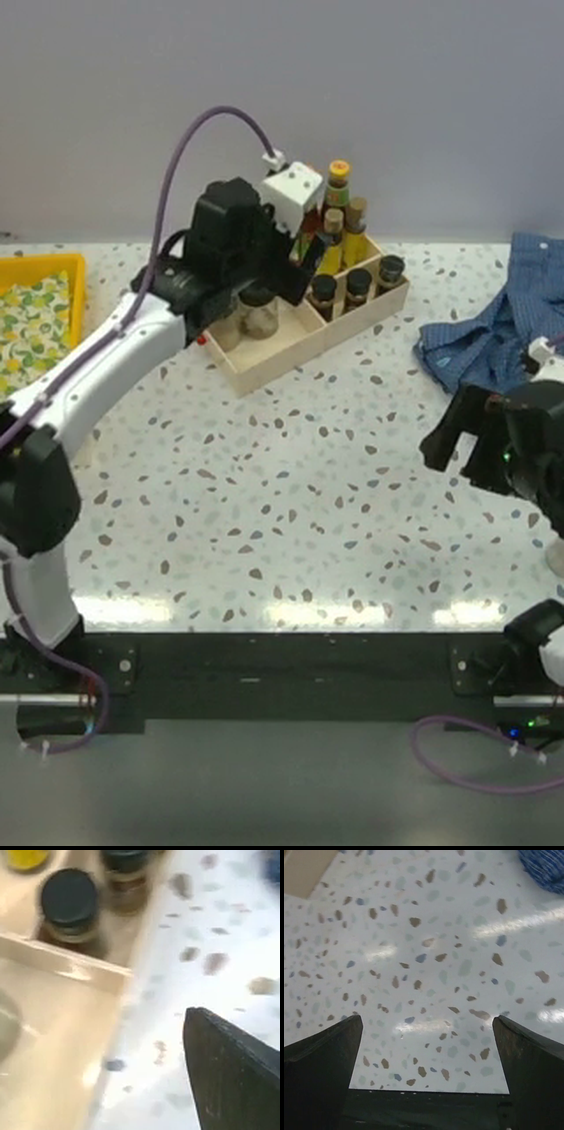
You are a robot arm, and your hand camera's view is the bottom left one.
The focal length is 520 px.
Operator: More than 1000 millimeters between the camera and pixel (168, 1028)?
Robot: No.
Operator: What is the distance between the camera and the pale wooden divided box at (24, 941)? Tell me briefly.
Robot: It's 353 millimeters away.
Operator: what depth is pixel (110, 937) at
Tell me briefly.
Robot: It's 427 millimeters away.
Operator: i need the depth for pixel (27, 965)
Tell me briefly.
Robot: Depth: 419 millimeters.
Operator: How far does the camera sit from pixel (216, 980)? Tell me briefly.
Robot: Somewhere near 424 millimeters.
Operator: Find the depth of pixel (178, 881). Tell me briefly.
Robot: 443 millimeters.
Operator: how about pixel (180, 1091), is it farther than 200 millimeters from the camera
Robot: Yes.
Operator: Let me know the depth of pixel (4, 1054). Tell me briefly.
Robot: 401 millimeters or so.
